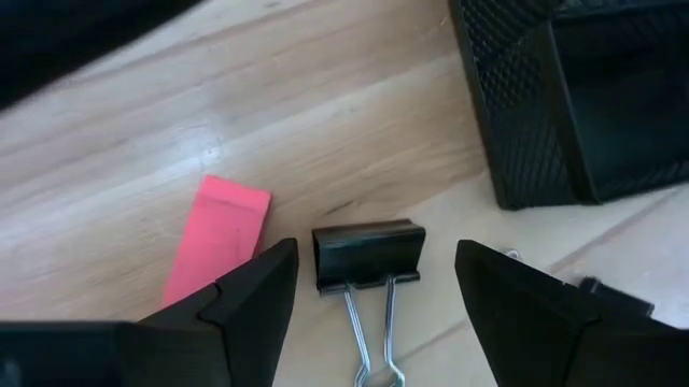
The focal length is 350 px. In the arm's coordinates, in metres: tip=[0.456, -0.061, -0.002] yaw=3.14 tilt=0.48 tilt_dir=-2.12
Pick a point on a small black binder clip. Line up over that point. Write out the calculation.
Small black binder clip: at (367, 249)
Going straight down, the gripper lands at: (379, 257)
Offset right in the picture ≈ -0.006 m
Offset up in the picture ≈ 0.003 m
Picture right, in the arm's axes = (cos(yaw), sin(yaw)) = (cos(3.14), sin(3.14)) = (-1.000, 0.002)
Picture up, in the arm's axes = (-sin(yaw), cos(yaw)) = (-0.002, -1.000)
Move = offset right * picture right + offset up * picture up = -0.006 * (-1.000, 0.002) + 0.003 * (-0.002, -1.000) = (0.006, -0.003) m
New position = tip + move = (0.456, -0.061) + (0.006, -0.003) = (0.462, -0.064) m
Distance to move = sqrt(0.006^2 + (-0.003)^2) = 0.007 m
Lined up before the move (within 0.02 m)? 0.007 < 0.02, so yes
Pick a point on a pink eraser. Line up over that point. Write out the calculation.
Pink eraser: at (221, 237)
Going straight down, the gripper lands at: (379, 257)
Offset right in the picture ≈ -0.047 m
Offset up in the picture ≈ 0.007 m
Picture right, in the arm's axes = (cos(yaw), sin(yaw)) = (cos(3.14), sin(3.14)) = (-1.000, 0.002)
Picture up, in the arm's axes = (-sin(yaw), cos(yaw)) = (-0.002, -1.000)
Move = offset right * picture right + offset up * picture up = -0.047 * (-1.000, 0.002) + 0.007 * (-0.002, -1.000) = (0.047, -0.007) m
New position = tip + move = (0.456, -0.061) + (0.047, -0.007) = (0.503, -0.068) m
Distance to move = sqrt(0.047^2 + (-0.007)^2) = 0.048 m
Lined up before the move (within 0.02 m)? 0.048 >= 0.02, so no
